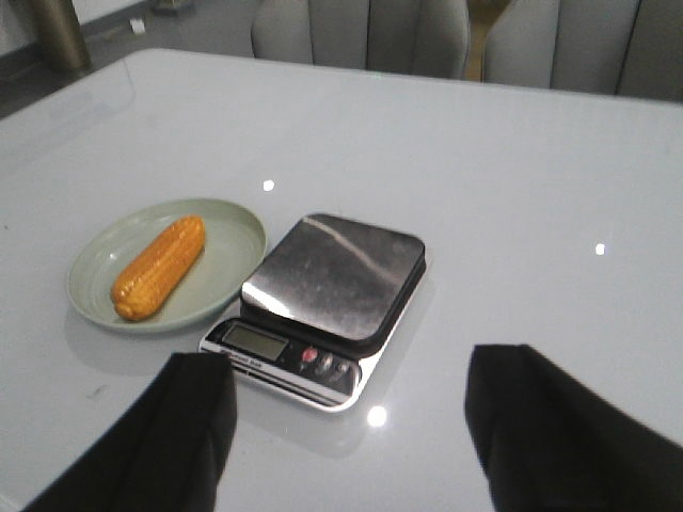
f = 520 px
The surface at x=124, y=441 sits 8.3cm from the camera.
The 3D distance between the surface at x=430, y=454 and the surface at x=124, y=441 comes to 32.6cm.
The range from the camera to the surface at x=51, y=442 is 40.7cm.
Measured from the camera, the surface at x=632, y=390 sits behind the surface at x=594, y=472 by 32.7cm.
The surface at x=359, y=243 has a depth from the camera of 50.2cm.
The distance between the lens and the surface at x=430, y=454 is 37.1cm.
